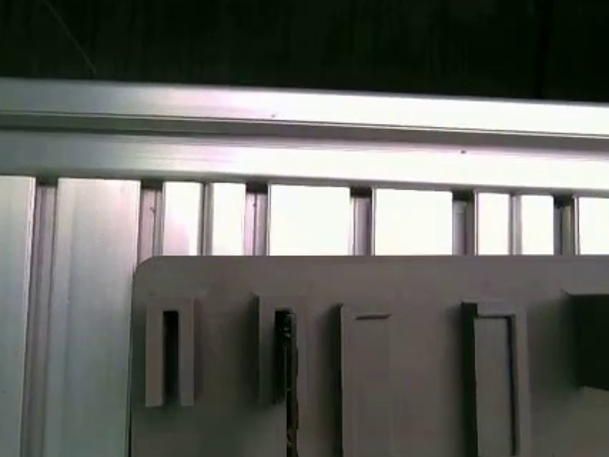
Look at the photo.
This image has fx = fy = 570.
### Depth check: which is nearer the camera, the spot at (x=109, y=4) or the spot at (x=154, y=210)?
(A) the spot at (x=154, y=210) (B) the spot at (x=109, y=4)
(A)

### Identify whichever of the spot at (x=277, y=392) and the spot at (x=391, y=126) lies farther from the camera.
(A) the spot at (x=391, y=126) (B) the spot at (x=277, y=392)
(A)

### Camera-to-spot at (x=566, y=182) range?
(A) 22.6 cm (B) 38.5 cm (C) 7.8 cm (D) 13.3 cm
(A)

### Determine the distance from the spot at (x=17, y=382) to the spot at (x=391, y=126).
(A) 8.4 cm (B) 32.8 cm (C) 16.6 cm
(C)

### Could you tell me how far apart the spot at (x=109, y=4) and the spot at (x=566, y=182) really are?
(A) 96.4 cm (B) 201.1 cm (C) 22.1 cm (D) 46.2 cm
(A)

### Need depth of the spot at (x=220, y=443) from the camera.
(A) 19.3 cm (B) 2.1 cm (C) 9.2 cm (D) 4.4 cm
(A)

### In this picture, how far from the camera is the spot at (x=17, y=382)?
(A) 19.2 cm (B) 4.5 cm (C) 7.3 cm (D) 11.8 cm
(A)

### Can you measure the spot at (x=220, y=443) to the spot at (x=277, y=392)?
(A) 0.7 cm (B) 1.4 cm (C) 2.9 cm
(C)

